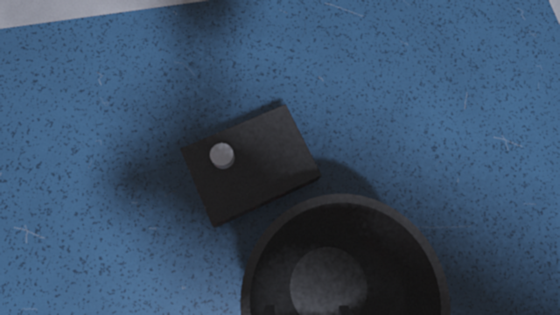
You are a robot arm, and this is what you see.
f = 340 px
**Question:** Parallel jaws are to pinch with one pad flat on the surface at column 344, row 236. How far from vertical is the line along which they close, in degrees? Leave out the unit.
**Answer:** 46

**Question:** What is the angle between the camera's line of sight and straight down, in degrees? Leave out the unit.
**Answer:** 14

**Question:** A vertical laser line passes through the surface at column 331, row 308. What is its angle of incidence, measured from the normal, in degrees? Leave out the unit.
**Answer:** 0

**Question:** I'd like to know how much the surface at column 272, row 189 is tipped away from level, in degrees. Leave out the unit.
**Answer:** 0

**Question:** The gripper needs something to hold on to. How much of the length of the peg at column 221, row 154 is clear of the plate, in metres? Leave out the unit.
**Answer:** 0.008

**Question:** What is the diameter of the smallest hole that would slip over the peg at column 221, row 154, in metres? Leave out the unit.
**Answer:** 0.012

